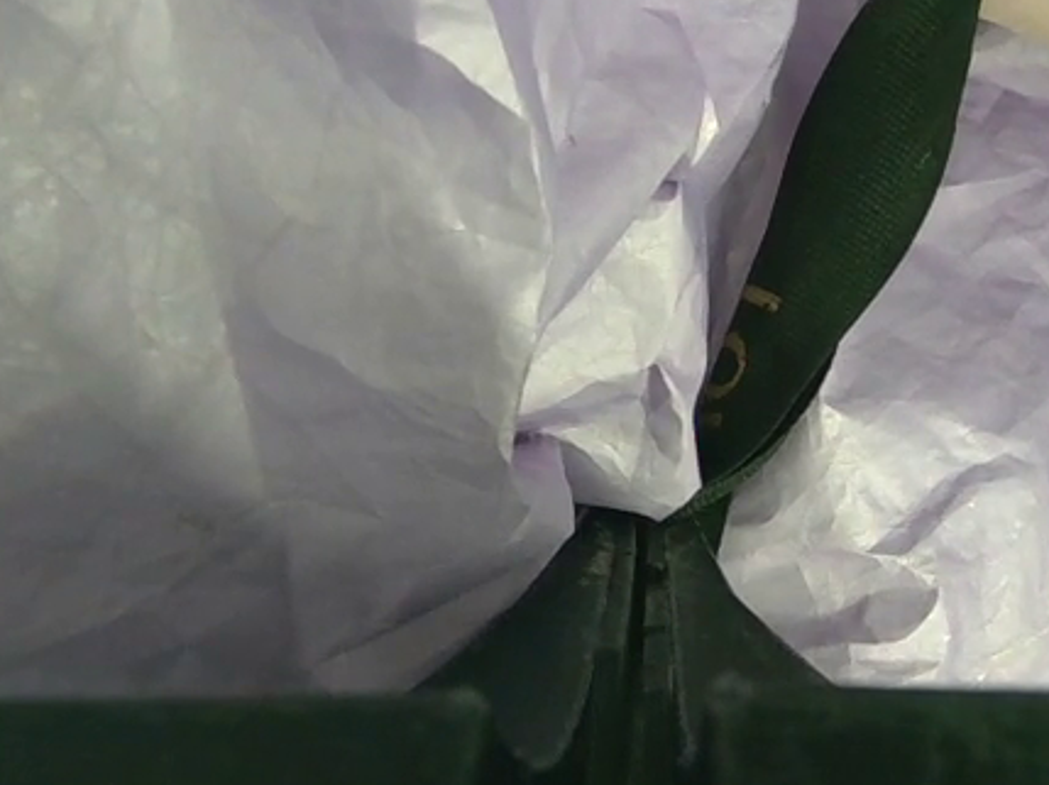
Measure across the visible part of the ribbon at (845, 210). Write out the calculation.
Real span: about 2.1 cm
Endpoints: (781, 184), (912, 237)
Span in pixels = sqrt((912 - 781)^2 + (237 - 184)^2) = 141 px
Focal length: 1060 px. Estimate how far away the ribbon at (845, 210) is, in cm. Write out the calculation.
Distance = focal length * real span / span in pixels = 1060 * 2.1 / 141 = 15.8 cm
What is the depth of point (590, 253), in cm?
13.7
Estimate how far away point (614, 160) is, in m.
0.139
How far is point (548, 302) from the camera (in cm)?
13.6
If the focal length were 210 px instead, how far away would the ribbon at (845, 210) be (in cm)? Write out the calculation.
Distance = focal length * real span / span in pixels = 210 * 2.1 / 141 = 3.1 cm
